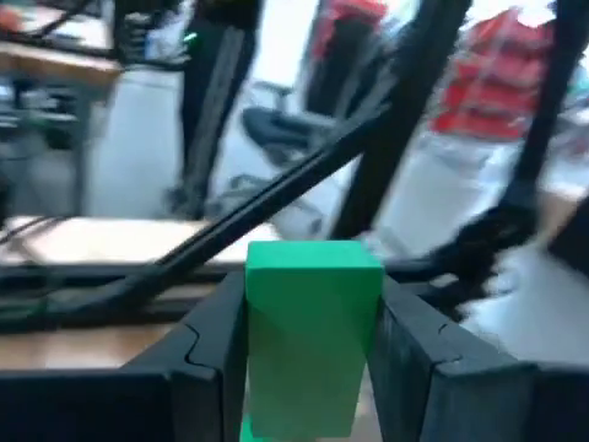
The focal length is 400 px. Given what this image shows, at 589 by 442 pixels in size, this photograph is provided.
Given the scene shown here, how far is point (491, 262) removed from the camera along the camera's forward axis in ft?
1.866

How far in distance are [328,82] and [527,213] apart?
5.688 feet

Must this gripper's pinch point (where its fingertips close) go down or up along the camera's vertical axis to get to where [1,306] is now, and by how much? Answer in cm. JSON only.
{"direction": "down", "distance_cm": 5.3}

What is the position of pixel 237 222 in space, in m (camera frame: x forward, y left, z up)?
(0.355, 0.052, -0.002)

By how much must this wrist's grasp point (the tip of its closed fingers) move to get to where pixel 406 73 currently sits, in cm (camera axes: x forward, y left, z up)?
(23.0, -9.1, 14.4)

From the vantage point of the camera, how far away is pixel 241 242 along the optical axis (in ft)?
1.687

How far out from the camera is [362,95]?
2.039 m

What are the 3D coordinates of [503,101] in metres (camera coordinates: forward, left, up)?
(4.255, -2.148, 1.235)

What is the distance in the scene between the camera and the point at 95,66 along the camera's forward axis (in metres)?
1.124

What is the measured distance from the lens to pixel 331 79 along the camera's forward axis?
207.8 cm

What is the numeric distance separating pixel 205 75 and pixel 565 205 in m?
2.843

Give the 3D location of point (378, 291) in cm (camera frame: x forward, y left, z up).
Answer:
(9.0, -1.8, -1.6)

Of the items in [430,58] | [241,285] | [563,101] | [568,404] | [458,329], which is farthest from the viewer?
[563,101]

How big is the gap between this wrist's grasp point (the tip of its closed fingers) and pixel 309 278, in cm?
2.3

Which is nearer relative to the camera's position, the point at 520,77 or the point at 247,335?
the point at 247,335

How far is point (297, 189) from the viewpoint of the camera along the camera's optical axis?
36.0 cm

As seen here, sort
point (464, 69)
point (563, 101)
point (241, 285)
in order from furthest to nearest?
point (464, 69), point (563, 101), point (241, 285)

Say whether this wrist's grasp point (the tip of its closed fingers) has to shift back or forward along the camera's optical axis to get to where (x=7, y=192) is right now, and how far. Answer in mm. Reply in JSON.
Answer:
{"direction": "forward", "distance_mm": 178}

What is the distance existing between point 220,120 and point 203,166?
0.208m

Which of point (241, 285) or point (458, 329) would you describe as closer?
point (458, 329)

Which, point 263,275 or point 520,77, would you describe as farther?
point 520,77

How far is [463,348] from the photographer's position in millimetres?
67

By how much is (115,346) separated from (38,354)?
60mm

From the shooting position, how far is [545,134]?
0.465 metres

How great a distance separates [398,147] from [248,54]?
1313mm

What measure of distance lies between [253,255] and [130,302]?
1.012 feet

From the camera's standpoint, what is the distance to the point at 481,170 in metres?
4.319
